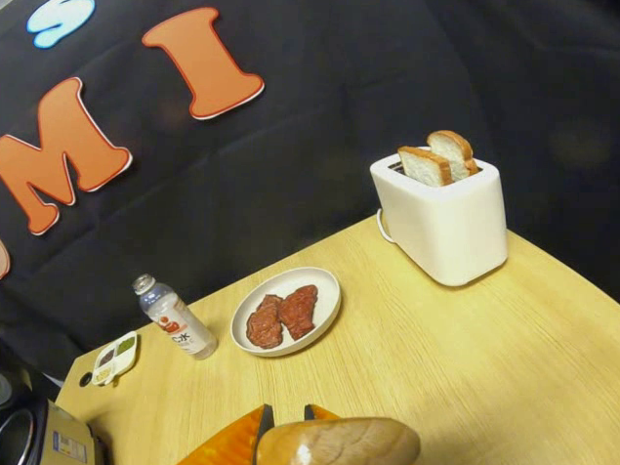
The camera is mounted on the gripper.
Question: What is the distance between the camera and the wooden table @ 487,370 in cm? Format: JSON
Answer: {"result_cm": 27.3}

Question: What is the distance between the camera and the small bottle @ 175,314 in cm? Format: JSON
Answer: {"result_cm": 46.5}

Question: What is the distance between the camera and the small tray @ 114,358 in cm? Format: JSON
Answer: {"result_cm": 60.0}

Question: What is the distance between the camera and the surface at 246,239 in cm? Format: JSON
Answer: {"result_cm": 74.1}

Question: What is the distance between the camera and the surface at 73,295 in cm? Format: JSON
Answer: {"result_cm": 68.0}

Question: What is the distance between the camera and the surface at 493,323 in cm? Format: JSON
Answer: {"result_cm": 32.5}

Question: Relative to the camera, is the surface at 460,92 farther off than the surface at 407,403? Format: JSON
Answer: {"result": true}

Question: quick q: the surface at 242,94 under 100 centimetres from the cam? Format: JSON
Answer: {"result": true}

